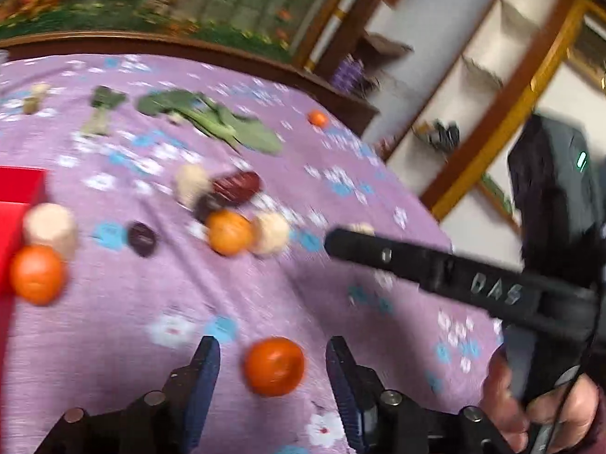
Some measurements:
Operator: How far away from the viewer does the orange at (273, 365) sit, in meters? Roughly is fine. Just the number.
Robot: 0.14
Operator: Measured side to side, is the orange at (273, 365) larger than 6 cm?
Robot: Nope
